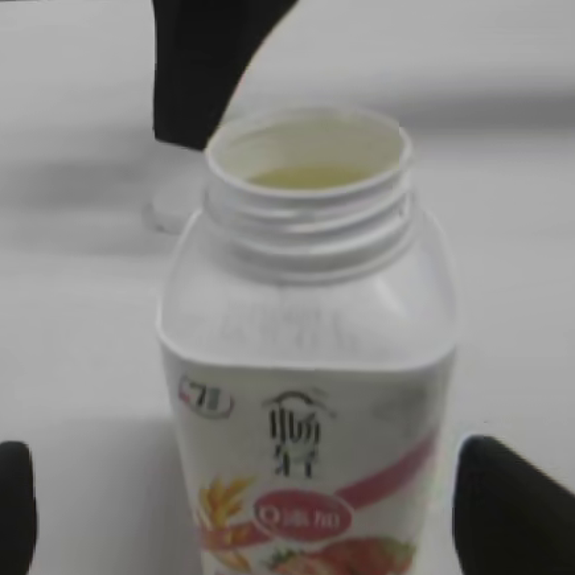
TCP to the bottle at <307, 320>, side/vertical/depth components? Give it in mm. Reply in plain English. -> Measured from the fingertips in the gripper frame, the bottle at <307, 320> lies 10 mm to the right, 33 mm up and 0 mm forward.
